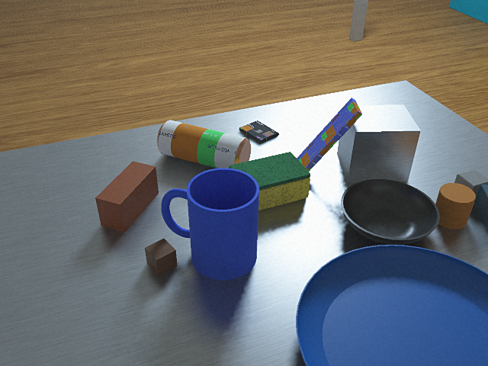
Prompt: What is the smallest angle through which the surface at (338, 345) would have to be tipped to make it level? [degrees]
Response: 0

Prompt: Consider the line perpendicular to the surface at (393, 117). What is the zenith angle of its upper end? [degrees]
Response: 0

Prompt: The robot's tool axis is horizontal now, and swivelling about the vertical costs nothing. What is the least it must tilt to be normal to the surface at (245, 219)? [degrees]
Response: 0

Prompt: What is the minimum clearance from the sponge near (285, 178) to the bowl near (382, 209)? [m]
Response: 0.048

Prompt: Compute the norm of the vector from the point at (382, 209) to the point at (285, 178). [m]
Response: 0.136

